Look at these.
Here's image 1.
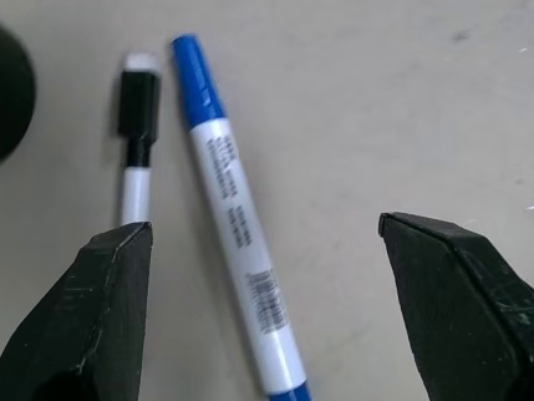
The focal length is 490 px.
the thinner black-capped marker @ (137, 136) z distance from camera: 16.5 centimetres.
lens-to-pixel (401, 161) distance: 16.8 centimetres.
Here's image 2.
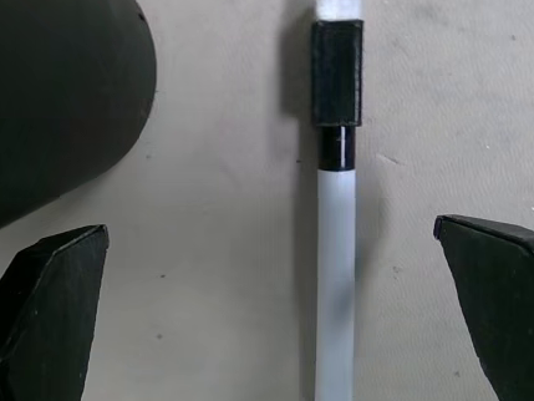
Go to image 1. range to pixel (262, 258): 16.3 centimetres.
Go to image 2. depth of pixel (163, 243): 13.2 centimetres.
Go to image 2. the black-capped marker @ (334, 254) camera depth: 12.2 centimetres.
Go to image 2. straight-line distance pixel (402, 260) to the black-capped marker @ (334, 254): 2.1 centimetres.
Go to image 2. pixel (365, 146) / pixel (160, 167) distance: 5.2 centimetres.
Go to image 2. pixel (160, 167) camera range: 12.7 centimetres.
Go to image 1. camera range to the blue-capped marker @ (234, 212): 16.5 centimetres.
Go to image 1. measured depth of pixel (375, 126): 16.9 centimetres.
